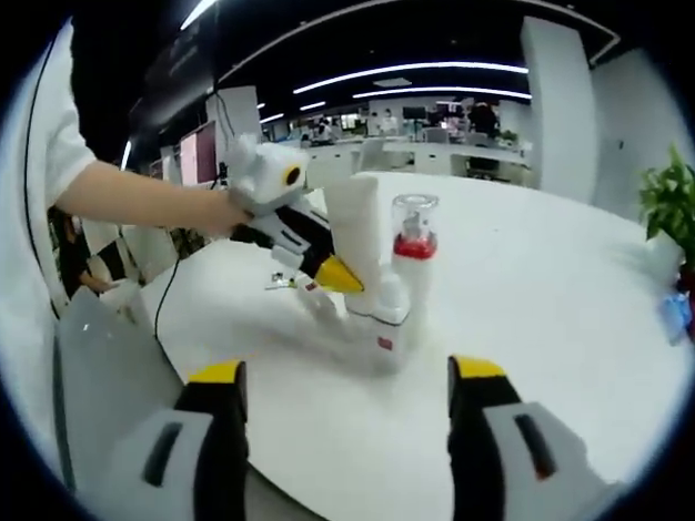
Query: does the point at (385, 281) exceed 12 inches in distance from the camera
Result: no
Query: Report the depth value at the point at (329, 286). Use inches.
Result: 9.3 inches.
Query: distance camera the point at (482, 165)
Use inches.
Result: About 105.9 inches.
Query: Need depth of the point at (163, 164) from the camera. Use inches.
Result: Estimated at 43.5 inches.
